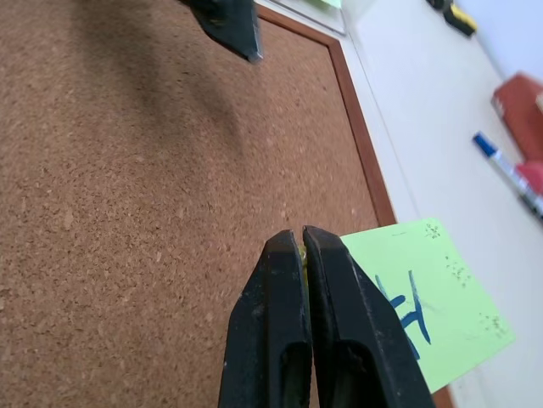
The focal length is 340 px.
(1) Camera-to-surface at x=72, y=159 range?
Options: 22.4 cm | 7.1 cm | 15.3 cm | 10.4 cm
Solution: 15.3 cm
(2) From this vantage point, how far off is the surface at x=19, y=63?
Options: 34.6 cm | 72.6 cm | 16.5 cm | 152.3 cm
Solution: 16.5 cm
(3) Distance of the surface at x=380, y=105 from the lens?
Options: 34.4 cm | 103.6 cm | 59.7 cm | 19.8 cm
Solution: 34.4 cm
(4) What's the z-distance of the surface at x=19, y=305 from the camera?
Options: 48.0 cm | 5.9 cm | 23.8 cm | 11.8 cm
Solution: 11.8 cm
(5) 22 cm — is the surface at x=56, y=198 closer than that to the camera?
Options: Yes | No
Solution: Yes
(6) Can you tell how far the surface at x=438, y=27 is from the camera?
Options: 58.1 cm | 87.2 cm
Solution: 58.1 cm
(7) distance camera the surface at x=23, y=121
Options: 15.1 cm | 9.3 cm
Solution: 15.1 cm
